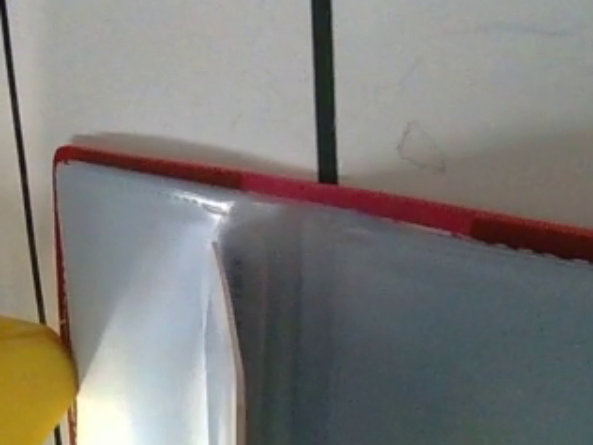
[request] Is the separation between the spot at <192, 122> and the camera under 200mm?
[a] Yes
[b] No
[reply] a
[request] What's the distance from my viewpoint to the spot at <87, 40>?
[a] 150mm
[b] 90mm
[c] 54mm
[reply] a
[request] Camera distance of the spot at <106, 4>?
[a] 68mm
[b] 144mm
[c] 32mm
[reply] b
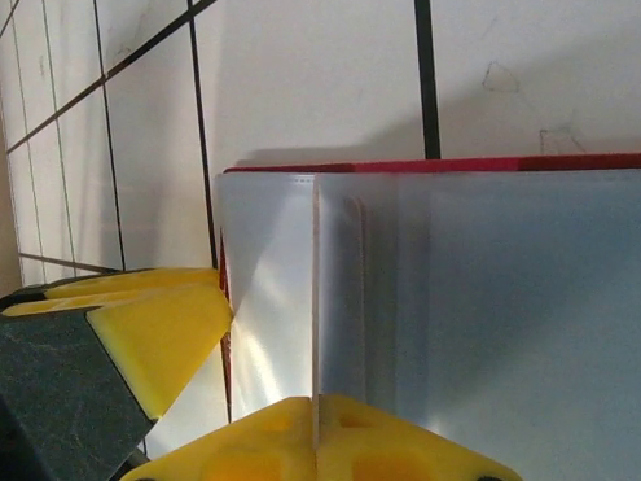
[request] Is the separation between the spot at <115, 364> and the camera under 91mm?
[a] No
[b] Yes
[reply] a
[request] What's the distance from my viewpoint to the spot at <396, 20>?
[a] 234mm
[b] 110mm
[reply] b
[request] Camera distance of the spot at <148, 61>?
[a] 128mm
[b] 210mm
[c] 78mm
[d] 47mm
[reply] b
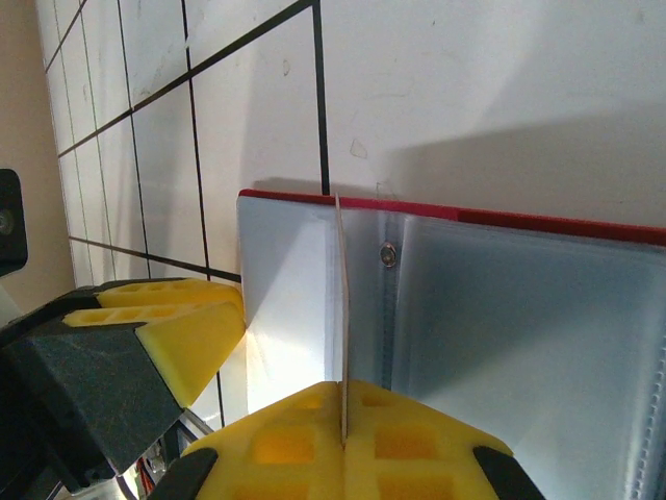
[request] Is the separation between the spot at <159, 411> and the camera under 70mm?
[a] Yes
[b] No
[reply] b
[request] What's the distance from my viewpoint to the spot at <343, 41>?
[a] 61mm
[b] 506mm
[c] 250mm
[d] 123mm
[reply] d
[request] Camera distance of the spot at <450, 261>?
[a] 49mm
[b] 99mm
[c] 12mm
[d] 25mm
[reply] b
